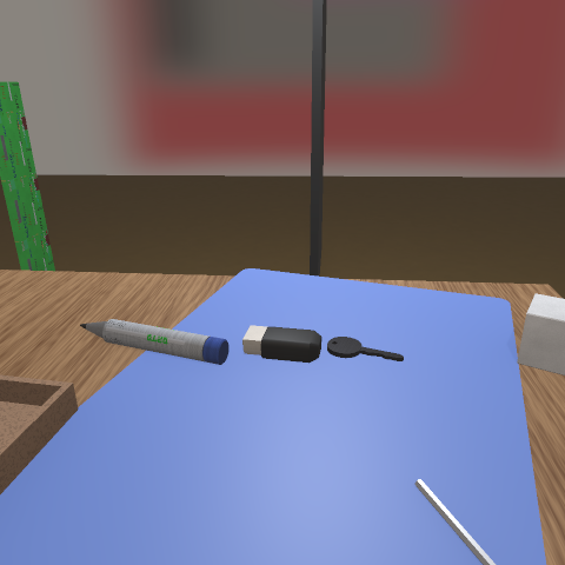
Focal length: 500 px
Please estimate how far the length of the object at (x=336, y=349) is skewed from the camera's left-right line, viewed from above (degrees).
33°.
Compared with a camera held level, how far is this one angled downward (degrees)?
22°.
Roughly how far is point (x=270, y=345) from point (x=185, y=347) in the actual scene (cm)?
5.9 centimetres.
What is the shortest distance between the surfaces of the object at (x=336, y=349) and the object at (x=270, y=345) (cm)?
0.5 centimetres.
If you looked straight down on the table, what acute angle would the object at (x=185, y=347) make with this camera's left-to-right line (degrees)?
20°.
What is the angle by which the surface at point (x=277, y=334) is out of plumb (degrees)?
88°.
